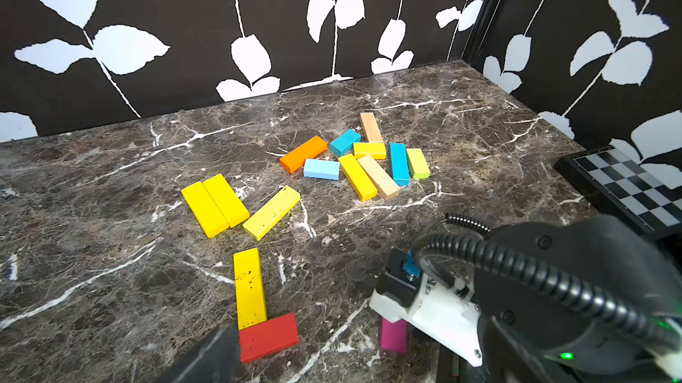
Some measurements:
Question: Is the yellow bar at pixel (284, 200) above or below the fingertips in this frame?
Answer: above

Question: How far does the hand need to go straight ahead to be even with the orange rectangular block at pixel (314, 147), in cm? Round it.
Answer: 39

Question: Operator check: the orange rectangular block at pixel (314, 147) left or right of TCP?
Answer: left

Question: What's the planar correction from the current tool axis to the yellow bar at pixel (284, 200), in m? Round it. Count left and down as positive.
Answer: (0.11, 0.10)

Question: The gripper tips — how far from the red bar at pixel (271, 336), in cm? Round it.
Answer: 23

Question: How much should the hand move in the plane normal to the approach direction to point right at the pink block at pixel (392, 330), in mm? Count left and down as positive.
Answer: (-41, 180)

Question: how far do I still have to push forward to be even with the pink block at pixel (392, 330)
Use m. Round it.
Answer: 0.13

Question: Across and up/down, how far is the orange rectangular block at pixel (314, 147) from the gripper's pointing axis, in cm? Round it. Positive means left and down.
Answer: (8, 6)

